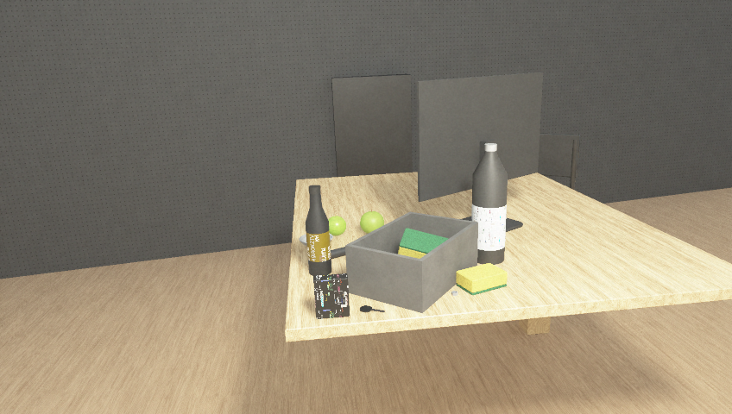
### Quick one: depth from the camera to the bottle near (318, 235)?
Seen from the camera, the bottle near (318, 235) lies at a depth of 4.1 feet.

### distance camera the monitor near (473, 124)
The monitor near (473, 124) appears at a camera distance of 4.9 feet.

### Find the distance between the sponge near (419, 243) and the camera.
The estimated depth of the sponge near (419, 243) from the camera is 4.0 feet.

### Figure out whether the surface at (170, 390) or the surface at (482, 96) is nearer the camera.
Weighing the surface at (482, 96) against the surface at (170, 390) for camera distance, the nearer is the surface at (482, 96).

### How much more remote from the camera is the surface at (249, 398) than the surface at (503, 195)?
From the viewpoint, the surface at (249, 398) is farther than the surface at (503, 195) by approximately 2.6 feet.

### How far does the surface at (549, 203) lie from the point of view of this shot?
The camera sees the surface at (549, 203) at a depth of 6.1 feet.

